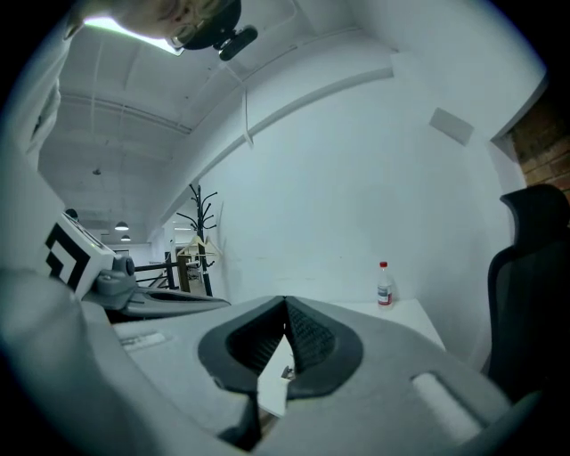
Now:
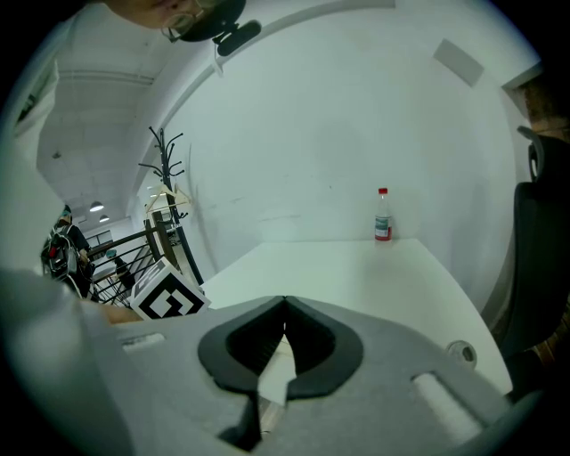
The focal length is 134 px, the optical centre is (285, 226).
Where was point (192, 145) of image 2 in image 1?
[224, 203]
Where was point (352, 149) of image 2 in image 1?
[358, 226]
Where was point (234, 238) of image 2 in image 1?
[255, 290]
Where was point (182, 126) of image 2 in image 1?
[216, 183]
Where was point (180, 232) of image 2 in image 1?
[206, 278]
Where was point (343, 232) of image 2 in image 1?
[351, 294]
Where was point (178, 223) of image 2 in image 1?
[205, 271]
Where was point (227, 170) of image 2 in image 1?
[254, 232]
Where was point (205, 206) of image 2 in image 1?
[230, 257]
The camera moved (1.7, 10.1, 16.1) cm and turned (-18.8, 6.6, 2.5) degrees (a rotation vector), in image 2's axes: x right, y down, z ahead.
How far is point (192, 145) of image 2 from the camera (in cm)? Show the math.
Match in image 1: (224, 203)
Lens distortion: too large to triangulate
Depth by eye ~ 91.8 cm
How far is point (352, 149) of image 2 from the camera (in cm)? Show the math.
Match in image 1: (358, 226)
Lens distortion: too large to triangulate
Depth by eye ~ 50.0 cm
